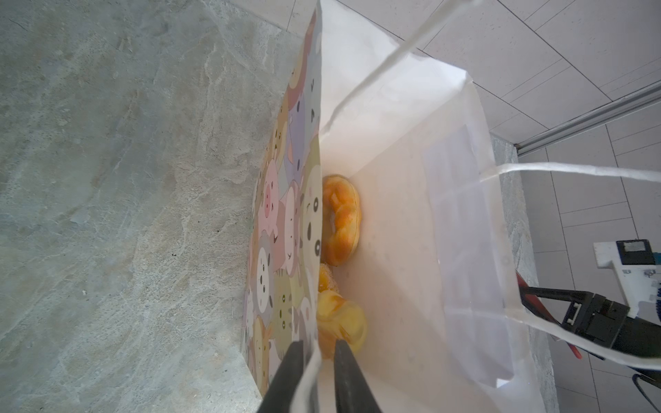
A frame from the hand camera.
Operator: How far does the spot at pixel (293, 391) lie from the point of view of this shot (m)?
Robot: About 0.065 m.
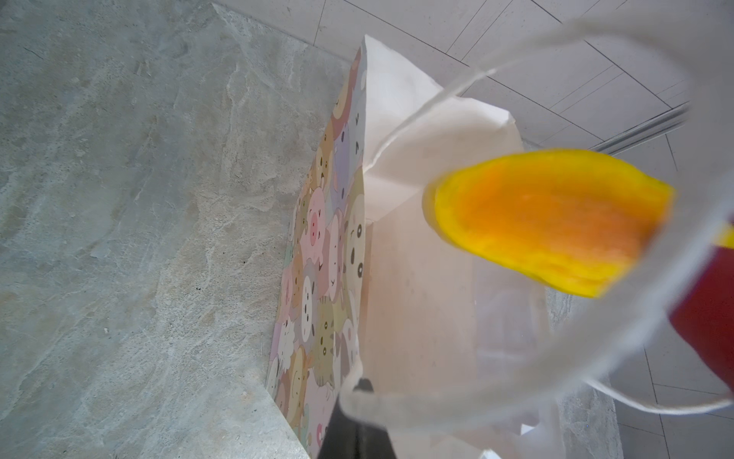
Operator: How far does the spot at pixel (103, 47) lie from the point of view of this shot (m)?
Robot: About 0.318 m.
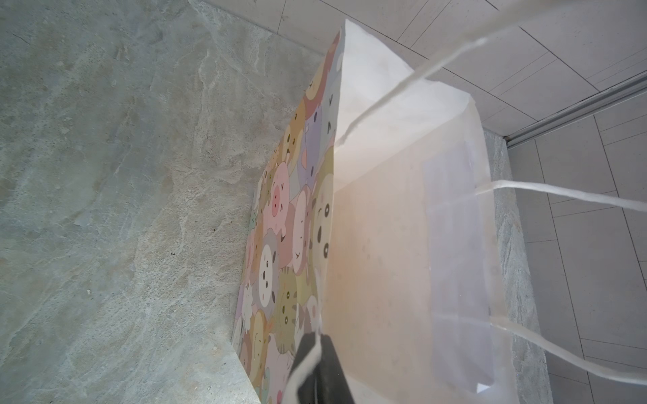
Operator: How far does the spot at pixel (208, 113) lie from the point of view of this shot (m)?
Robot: About 0.354 m.
